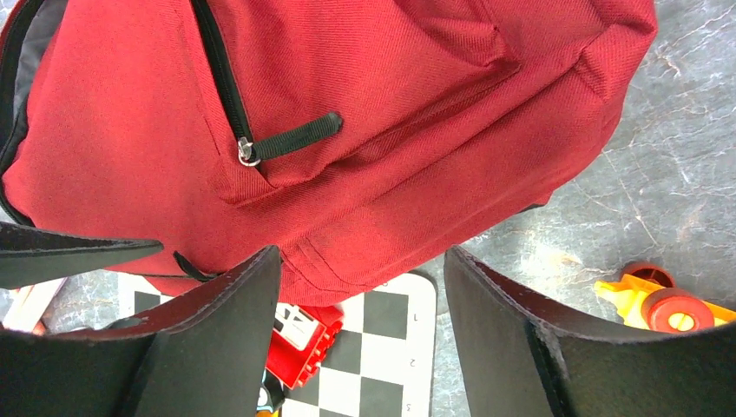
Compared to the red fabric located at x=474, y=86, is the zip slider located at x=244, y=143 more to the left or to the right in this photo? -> left
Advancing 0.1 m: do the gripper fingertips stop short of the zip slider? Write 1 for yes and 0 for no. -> 0
